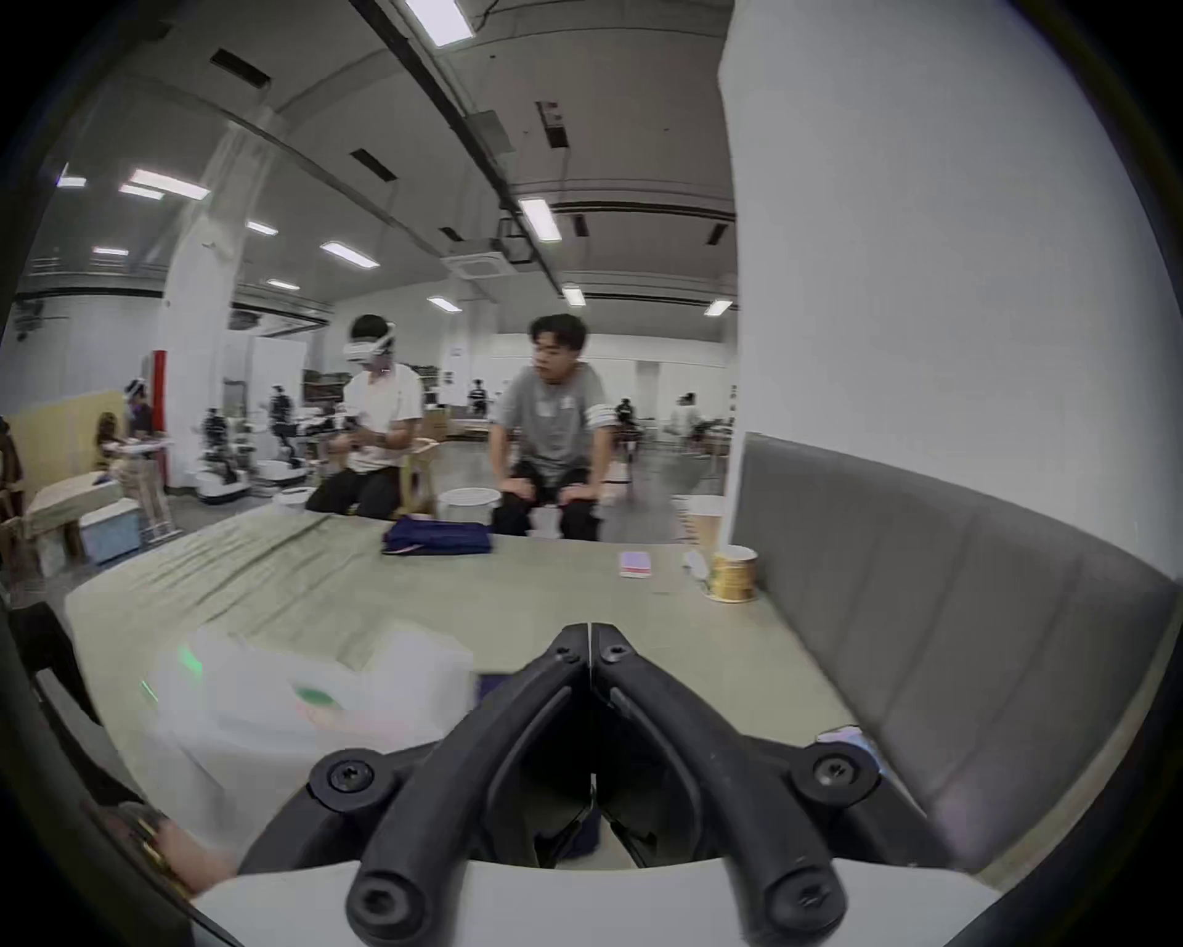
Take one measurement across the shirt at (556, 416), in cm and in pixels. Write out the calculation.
Physical span ~ 49.7 cm
Edges: (520, 458), (595, 372)
Span in the image = sqrt((595 - 520)**2 + (458 - 372)**2) = 114 px
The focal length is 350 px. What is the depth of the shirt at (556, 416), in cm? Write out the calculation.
Distance = focal length * physical span / span in the image = 350 * 49.7 / 114 = 152.6 cm
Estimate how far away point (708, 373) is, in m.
7.52
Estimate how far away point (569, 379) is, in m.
1.40
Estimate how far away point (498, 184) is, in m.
3.10
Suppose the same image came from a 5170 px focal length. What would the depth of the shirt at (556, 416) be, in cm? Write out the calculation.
Distance = focal length * physical span / span in the image = 5170 * 49.7 / 114 = 2253.9 cm
